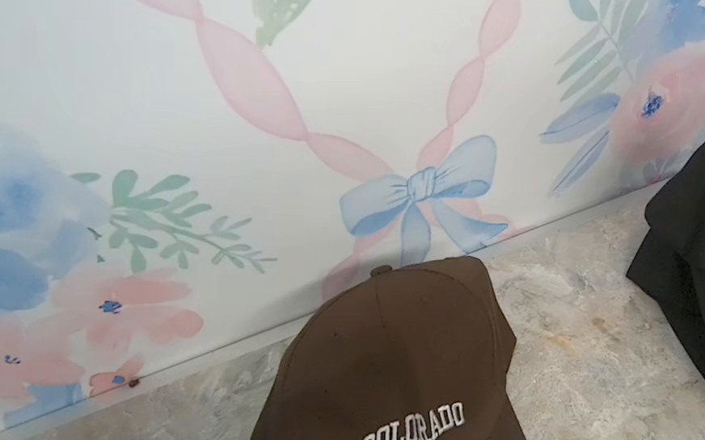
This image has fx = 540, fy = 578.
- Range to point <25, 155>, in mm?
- roughly 366mm
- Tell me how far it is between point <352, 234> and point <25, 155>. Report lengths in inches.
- roughly 8.4in
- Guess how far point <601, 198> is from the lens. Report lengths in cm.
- roughly 55.1cm
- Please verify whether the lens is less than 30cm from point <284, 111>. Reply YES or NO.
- NO
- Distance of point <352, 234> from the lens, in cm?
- roughly 47.4cm
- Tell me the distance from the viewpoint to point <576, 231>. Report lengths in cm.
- roughly 50.1cm
